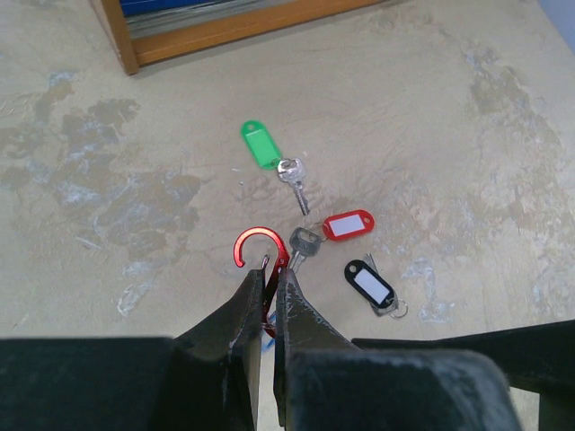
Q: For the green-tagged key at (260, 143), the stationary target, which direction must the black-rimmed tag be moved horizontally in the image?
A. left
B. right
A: A. left
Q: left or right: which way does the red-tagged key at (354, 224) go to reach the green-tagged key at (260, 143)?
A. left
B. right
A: A. left
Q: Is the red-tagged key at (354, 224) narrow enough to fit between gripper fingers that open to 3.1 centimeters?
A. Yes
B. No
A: A. Yes
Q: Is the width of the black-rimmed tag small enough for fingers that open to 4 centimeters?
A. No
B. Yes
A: B. Yes
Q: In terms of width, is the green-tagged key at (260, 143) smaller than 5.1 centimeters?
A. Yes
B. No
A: A. Yes
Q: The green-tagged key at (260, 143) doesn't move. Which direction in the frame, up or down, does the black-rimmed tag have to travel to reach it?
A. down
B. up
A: B. up
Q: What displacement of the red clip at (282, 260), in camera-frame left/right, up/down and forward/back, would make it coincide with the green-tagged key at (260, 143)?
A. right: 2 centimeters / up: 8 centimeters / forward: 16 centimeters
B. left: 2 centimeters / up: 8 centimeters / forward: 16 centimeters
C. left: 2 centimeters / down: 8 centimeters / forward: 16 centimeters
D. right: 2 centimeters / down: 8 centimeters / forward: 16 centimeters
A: B. left: 2 centimeters / up: 8 centimeters / forward: 16 centimeters
